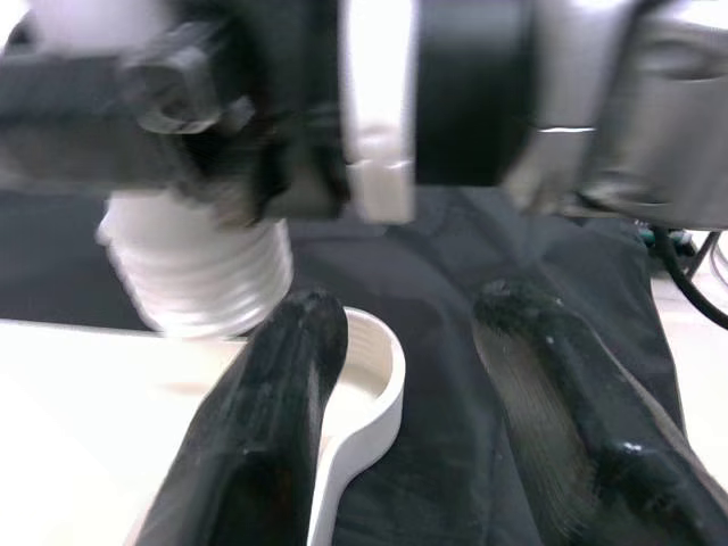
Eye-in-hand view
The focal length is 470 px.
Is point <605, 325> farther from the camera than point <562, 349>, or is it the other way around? point <605, 325>
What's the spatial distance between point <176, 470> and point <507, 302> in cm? 5.9 centimeters
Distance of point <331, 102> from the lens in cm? 7.5 centimeters
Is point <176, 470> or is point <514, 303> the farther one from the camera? point <514, 303>
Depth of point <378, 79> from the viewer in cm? 7.1 centimeters
